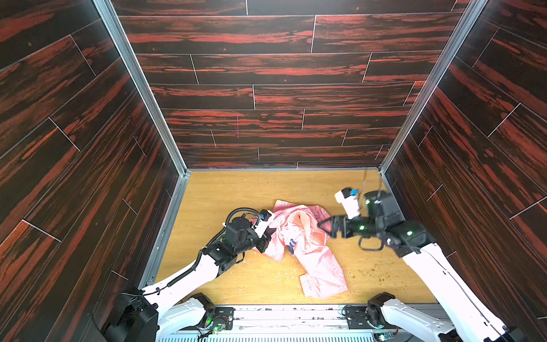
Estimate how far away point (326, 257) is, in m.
0.80
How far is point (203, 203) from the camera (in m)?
1.11
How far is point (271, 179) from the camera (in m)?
1.18
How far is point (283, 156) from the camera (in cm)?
117.7
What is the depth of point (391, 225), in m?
0.52
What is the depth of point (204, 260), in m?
0.57
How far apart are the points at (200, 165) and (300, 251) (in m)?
0.81
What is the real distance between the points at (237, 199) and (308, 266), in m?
0.51
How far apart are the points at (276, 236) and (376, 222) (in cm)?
37.4
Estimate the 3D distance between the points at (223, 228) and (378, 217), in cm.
42.8
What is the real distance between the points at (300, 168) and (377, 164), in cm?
46.8
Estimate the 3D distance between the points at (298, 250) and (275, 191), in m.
0.43
